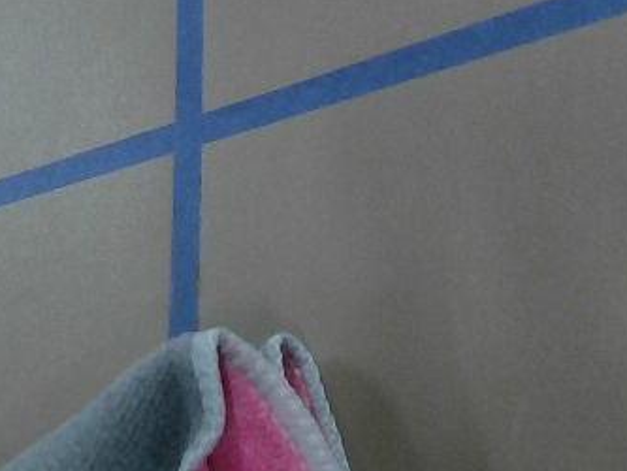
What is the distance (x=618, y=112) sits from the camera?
0.195 meters

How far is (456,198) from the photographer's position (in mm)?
210

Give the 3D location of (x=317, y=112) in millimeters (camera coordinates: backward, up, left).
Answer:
(-239, 34, -1)

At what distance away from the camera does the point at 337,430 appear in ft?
0.683

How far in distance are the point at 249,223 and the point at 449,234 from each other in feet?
0.195

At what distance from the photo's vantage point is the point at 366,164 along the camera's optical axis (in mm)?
226

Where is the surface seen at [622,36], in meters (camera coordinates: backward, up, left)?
(-0.200, 0.046, -0.071)

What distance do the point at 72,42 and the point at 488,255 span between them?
0.574 feet

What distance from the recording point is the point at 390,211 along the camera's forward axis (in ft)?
0.716

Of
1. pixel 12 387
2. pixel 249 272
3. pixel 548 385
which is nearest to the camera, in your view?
pixel 548 385

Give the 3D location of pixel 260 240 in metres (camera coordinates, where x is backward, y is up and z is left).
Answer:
(-0.237, -0.001, 0.014)

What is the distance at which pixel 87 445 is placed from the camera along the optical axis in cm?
20.6

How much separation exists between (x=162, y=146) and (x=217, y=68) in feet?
0.094

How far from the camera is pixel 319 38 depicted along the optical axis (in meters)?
0.246

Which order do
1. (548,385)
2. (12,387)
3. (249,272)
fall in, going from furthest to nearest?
(12,387), (249,272), (548,385)

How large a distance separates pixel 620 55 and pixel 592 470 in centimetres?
9.3

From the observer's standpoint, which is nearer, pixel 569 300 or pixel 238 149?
pixel 569 300

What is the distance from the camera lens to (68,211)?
28.0 cm

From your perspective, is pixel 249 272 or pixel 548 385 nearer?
pixel 548 385

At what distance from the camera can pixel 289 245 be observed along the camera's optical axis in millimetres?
231

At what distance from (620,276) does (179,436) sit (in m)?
0.104

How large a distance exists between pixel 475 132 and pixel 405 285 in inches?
1.61

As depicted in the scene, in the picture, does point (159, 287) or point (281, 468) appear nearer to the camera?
point (281, 468)
